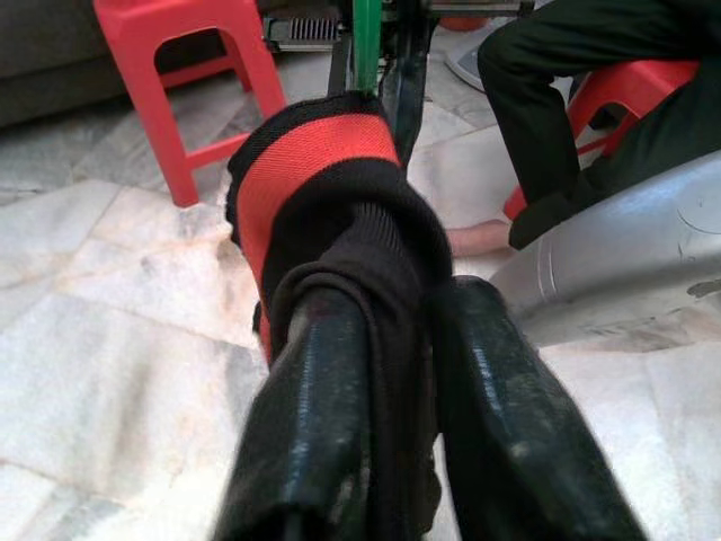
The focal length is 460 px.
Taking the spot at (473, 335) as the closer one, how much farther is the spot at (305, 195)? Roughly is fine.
5 centimetres

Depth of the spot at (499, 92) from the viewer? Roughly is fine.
77 centimetres

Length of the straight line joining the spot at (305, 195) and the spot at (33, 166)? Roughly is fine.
131 centimetres

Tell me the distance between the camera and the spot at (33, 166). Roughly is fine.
112 centimetres

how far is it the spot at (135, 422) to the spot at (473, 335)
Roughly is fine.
90 centimetres

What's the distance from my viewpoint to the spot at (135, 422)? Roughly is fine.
82 centimetres

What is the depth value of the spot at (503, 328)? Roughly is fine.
7 centimetres

